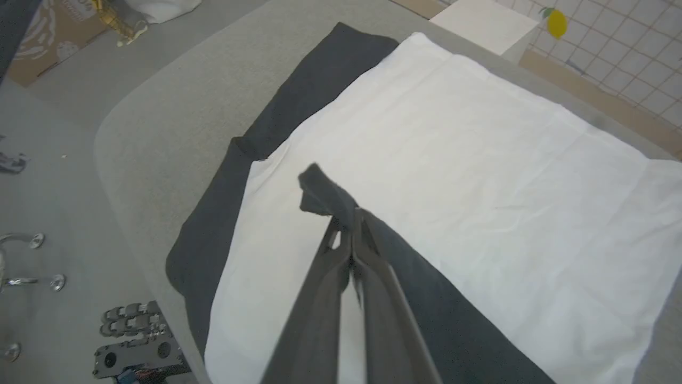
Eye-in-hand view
please estimate depth for the white panel at pixel (479,160) -> 10.2 in
What distance separates the surface at (275,40) from the camera? -> 15.7 in
Say the depth of the surface at (586,64). -> 25.0 in
Work out whether the surface at (500,355) or the surface at (438,236) is the more distant one. -> the surface at (438,236)
